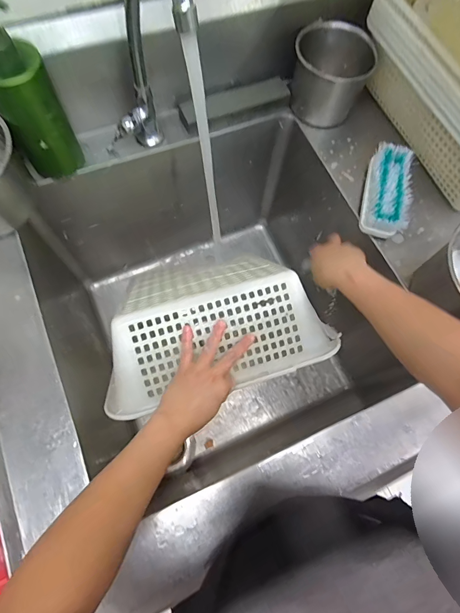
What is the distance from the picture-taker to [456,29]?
45.4 centimetres

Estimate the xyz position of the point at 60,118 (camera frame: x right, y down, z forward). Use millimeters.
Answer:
(-239, -265, 484)

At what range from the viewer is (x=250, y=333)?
465mm

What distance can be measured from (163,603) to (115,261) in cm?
66.5

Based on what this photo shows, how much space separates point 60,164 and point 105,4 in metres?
0.221

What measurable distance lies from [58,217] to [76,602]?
0.594m

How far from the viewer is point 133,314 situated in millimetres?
457

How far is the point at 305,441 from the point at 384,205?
36.7cm

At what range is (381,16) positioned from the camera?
1.796 ft

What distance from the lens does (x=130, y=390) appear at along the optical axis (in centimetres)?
45.4

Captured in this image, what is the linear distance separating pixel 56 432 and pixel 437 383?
1.458ft

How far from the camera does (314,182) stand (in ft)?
2.156

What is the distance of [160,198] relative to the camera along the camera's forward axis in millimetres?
755

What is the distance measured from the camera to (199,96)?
37.1 centimetres

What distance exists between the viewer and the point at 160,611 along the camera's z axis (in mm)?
385

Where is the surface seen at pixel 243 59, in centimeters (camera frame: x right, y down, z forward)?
(2.4, -43.1, 60.1)

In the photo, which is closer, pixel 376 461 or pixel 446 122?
pixel 376 461

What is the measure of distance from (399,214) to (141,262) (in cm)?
61.3

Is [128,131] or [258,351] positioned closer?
[258,351]

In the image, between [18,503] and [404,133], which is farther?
[404,133]

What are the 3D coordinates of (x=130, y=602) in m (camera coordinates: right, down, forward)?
(-0.110, 0.326, 0.379)

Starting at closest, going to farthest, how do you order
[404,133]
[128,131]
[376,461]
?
[376,461]
[128,131]
[404,133]

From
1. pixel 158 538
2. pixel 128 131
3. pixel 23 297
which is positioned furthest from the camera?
pixel 128 131
